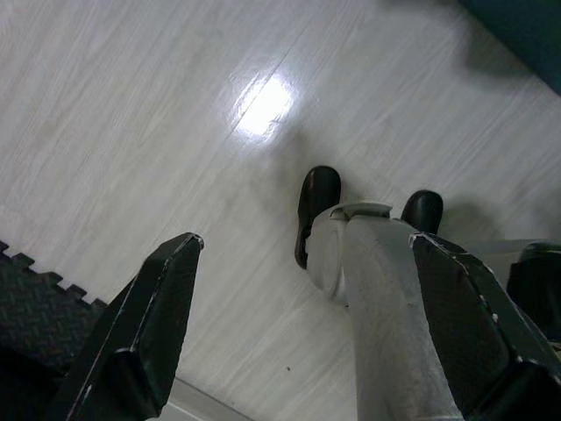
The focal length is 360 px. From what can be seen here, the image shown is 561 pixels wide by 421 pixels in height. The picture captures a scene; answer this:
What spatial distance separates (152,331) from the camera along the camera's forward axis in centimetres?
7.2

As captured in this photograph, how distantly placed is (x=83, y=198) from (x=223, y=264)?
29.6cm

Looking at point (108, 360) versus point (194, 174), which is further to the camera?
point (194, 174)

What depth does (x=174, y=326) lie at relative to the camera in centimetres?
8.5

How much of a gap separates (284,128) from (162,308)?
588mm

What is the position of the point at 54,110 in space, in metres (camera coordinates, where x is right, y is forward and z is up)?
(-0.419, 0.649, 0.182)

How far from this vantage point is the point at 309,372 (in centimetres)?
72.7

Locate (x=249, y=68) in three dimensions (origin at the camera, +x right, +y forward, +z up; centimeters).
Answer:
(-5.8, 62.1, 24.6)

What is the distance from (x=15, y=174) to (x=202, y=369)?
20.85 inches

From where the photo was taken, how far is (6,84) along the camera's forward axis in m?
0.640

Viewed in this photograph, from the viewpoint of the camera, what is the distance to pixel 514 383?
66mm

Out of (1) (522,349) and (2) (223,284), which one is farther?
(2) (223,284)

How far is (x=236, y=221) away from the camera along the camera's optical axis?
0.674 m

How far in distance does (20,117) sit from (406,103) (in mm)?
702

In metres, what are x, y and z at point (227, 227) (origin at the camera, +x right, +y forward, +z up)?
(-0.104, 0.676, -0.035)

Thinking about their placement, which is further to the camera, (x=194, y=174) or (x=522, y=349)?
(x=194, y=174)

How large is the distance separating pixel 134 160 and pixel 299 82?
13.21 inches

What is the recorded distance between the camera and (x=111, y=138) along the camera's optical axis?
2.148 feet

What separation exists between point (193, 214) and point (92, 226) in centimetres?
20.0

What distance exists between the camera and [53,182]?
670mm

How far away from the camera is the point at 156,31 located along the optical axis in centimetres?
61.3
